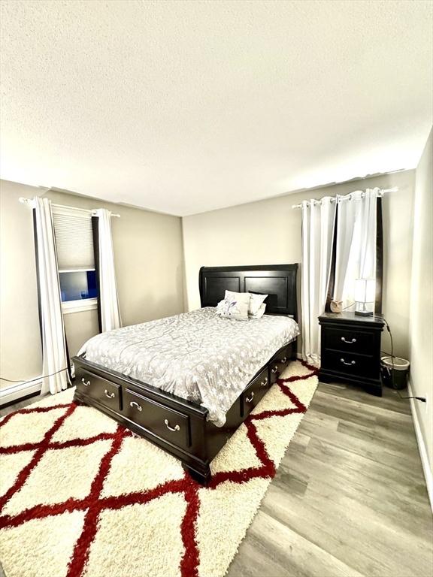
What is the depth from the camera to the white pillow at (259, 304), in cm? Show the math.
Edges: (258, 293), (258, 318)
Actual size across the line of sight ≈ 36.7 cm
Apparent size = 318 − 293 = 25 px
Focal length ≈ 230 px
Depth = focal length × actual size / apparent size = 230 × 36.7 / 25 = 337.6 cm
